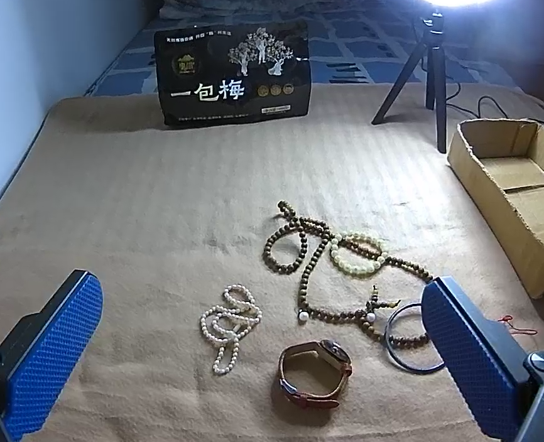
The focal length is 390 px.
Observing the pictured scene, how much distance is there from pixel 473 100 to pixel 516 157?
199 mm

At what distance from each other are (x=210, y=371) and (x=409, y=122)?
497mm

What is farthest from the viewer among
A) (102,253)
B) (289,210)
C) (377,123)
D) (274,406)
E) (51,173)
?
(377,123)

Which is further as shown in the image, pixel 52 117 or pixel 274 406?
pixel 52 117

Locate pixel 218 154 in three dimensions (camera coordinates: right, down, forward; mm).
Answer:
(-75, -94, 539)

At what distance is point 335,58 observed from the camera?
2.765ft

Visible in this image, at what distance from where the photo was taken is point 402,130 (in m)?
0.585

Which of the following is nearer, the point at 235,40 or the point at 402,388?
the point at 402,388

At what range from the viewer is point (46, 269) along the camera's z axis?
0.384 metres

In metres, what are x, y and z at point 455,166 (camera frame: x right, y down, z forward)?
(0.253, -0.069, 0.487)

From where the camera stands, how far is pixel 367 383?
0.990 feet

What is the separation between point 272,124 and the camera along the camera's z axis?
1.948 feet

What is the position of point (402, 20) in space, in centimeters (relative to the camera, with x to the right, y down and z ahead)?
(44.1, -64.7, 110.1)

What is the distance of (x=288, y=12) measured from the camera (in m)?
1.123

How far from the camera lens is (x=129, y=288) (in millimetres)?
374

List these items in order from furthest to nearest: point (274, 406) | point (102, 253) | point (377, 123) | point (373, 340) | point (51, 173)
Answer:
point (377, 123) → point (51, 173) → point (102, 253) → point (373, 340) → point (274, 406)

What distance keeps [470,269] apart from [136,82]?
2.402 feet

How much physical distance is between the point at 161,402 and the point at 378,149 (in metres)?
0.440

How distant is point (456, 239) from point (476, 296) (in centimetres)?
8.1

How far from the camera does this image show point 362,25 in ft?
3.424

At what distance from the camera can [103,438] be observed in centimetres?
26.3

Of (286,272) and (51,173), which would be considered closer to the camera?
(286,272)

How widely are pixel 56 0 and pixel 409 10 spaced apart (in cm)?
117.6
